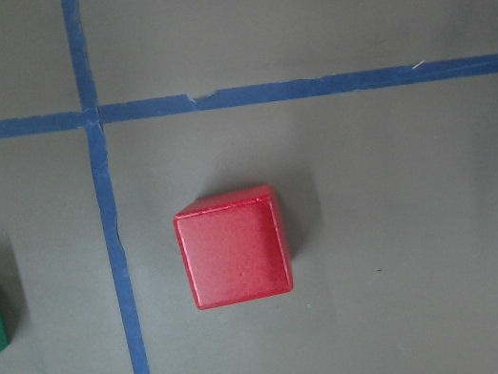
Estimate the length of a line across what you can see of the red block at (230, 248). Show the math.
Physical span: about 4.9 cm
Opposite edges: (182, 259), (284, 236)
Span in the image = sqrt((284 - 182)^2 + (259 - 236)^2) = 105 px
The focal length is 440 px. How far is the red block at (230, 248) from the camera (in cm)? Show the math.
Distance from the camera = focal length * physical span / span in the image = 440 * 4.9 / 105 = 20.5 cm
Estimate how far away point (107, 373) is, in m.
0.278
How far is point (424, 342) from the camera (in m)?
0.272
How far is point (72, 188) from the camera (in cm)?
25.4
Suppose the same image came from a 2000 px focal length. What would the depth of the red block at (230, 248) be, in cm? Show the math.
Distance from the camera = focal length * physical span / span in the image = 2000 * 4.9 / 105 = 93.3 cm
